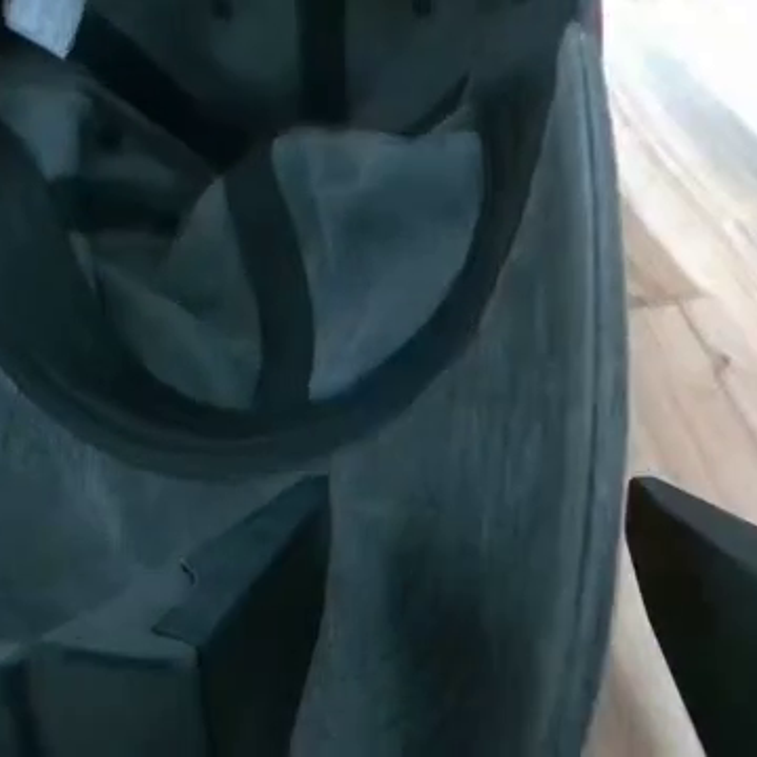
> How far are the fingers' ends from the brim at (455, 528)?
My estimate: 9 millimetres.
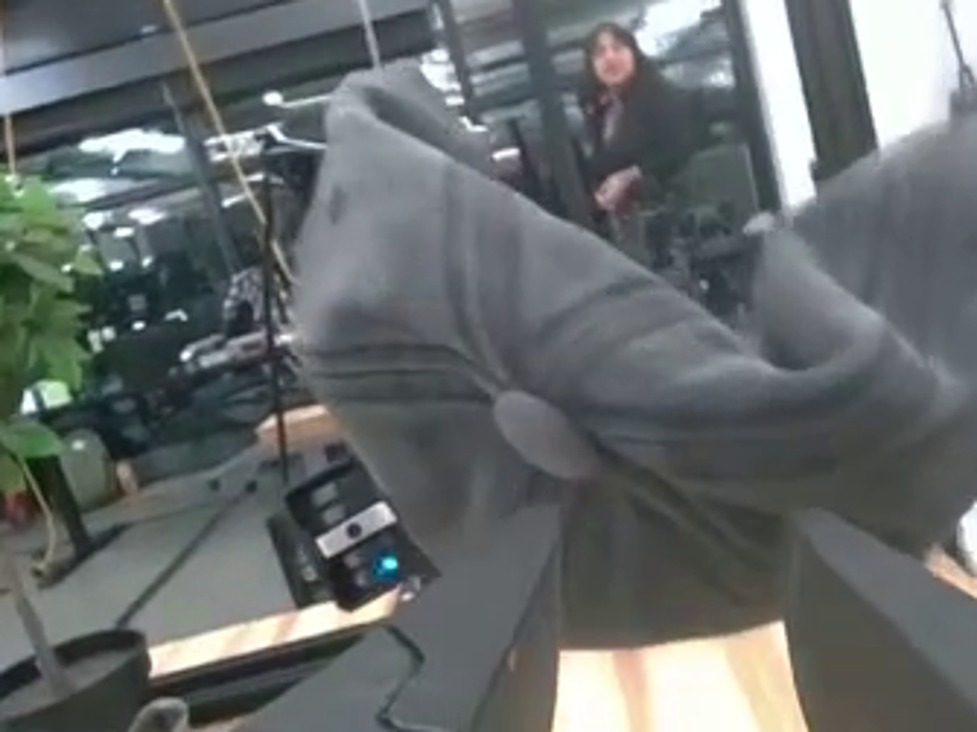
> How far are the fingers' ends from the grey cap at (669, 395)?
My estimate: 42 millimetres.
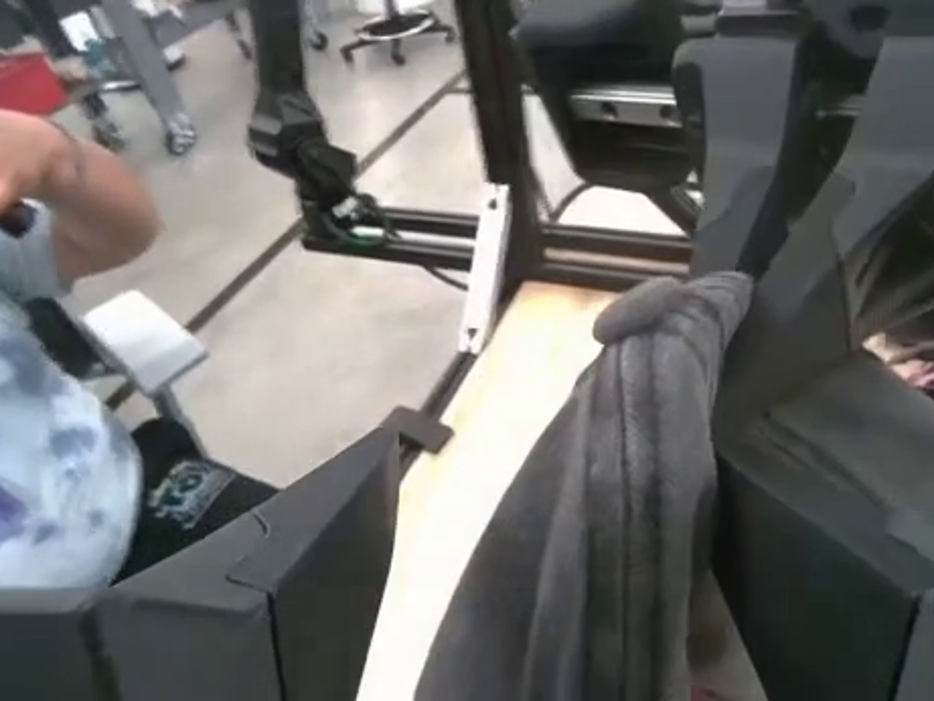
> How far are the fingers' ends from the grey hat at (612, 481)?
My estimate: 18 millimetres.
